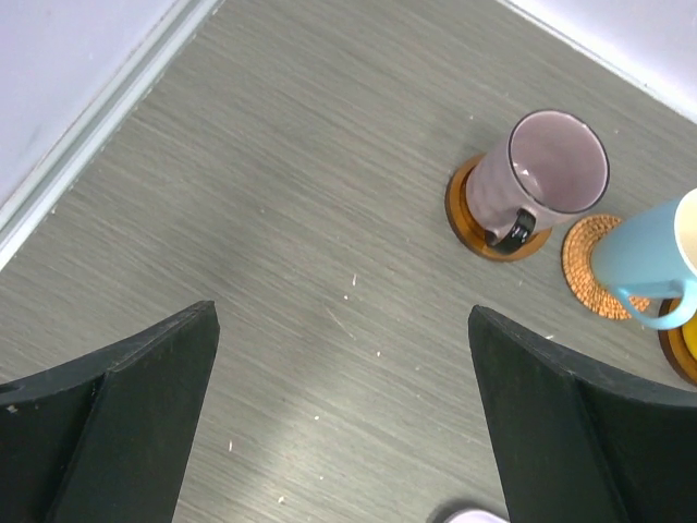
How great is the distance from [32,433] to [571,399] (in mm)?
91

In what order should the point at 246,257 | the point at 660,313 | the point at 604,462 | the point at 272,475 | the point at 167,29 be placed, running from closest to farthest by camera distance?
1. the point at 604,462
2. the point at 272,475
3. the point at 246,257
4. the point at 167,29
5. the point at 660,313

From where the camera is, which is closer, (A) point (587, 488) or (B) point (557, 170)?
(A) point (587, 488)

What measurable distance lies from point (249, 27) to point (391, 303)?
0.980 feet

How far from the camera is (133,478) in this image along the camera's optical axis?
90 millimetres

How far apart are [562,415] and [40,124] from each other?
0.402 m

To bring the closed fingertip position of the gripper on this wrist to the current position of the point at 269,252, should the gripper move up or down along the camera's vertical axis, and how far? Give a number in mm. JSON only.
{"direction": "up", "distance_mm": 27}

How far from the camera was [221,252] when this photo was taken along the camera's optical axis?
359 millimetres

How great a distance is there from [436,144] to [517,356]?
1.143ft

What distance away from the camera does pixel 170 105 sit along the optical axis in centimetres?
37.9

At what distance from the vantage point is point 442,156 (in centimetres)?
42.0

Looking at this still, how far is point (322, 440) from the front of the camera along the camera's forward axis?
34.1 cm

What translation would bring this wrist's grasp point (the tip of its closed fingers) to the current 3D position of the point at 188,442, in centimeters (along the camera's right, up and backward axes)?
(-4.4, -3.5, 2.7)

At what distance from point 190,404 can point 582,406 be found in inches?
3.93

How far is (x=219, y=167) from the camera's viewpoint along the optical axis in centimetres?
37.5

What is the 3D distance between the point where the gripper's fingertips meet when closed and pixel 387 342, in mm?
227

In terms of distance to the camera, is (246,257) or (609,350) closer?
(246,257)

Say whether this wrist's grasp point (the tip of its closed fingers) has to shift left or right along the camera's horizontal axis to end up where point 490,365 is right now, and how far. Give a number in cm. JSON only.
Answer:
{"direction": "right", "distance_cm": 4.4}

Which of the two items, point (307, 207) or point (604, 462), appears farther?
point (307, 207)

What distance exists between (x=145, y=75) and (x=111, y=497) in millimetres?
389

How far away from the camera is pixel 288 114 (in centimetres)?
39.9

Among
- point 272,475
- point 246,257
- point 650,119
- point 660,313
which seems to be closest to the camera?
point 272,475

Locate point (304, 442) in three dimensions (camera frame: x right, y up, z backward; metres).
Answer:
(-0.035, -0.142, -0.338)

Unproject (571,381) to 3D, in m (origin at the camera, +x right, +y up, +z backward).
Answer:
(0.043, -0.023, -0.082)

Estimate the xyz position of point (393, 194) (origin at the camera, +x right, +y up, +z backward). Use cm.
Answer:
(4.2, 6.5, -40.1)

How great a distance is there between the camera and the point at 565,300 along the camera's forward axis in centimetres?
41.0

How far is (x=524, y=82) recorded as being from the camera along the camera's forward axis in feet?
1.511
